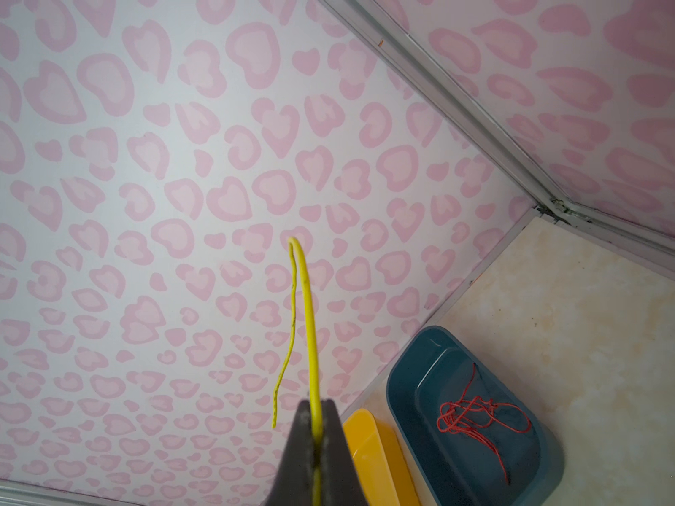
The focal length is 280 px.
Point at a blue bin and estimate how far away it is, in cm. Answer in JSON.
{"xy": [430, 375], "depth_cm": 52.2}
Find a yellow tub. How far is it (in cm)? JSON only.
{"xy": [360, 426], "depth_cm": 56.9}
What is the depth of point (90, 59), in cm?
37.9
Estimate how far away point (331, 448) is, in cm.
7.1
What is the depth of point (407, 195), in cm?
49.2
